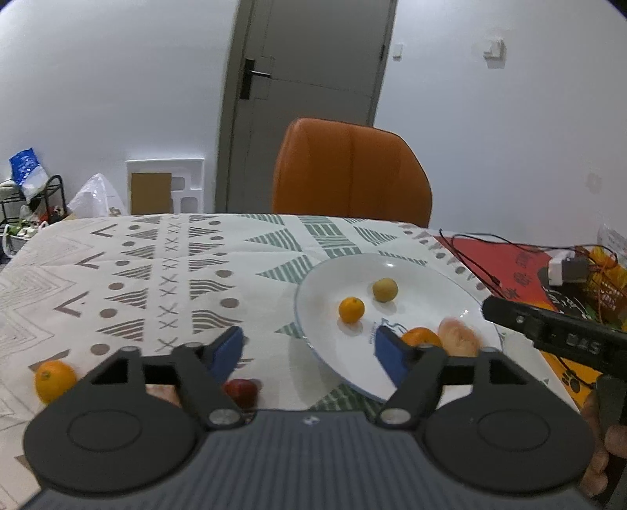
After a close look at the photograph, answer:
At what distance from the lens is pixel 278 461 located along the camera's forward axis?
0.046 meters

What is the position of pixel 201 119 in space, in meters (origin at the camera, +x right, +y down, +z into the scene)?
(-0.585, -0.763, 1.354)

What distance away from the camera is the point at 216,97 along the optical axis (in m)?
1.314

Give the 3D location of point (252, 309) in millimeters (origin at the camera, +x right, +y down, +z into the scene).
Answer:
(-56, 46, 275)

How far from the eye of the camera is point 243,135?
146.9 cm

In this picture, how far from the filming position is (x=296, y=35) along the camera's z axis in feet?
4.018

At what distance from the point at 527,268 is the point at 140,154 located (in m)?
1.752

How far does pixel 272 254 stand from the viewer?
1.214 ft

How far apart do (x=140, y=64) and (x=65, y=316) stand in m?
1.537

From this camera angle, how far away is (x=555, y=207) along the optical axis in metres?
0.638

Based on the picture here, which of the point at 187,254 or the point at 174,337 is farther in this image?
the point at 187,254

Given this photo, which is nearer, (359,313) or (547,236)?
(359,313)

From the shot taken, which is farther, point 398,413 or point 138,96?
point 138,96

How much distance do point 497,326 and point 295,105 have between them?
4.994ft

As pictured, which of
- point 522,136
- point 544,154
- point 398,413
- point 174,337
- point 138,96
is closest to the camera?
point 398,413

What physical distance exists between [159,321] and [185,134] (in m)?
1.458

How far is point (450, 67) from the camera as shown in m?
0.957

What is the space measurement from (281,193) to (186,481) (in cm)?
60.7

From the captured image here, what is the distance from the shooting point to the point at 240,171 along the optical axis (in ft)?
5.148

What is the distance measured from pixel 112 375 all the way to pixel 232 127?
62.76 inches

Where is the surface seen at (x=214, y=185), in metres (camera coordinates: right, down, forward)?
(-0.548, -0.433, 1.563)

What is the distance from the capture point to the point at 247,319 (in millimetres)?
262

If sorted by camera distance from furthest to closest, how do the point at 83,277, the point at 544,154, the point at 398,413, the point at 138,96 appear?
the point at 138,96 > the point at 544,154 > the point at 83,277 > the point at 398,413
